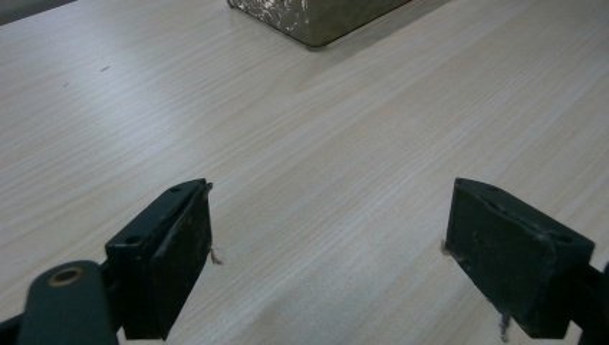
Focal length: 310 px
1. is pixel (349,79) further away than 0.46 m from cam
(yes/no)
no
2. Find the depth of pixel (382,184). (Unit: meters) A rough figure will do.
0.16
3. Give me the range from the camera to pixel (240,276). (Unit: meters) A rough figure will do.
0.14
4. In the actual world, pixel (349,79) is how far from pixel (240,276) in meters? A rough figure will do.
0.16
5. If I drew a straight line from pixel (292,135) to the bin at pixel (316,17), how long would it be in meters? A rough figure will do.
0.10
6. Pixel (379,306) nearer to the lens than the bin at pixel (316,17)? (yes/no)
yes
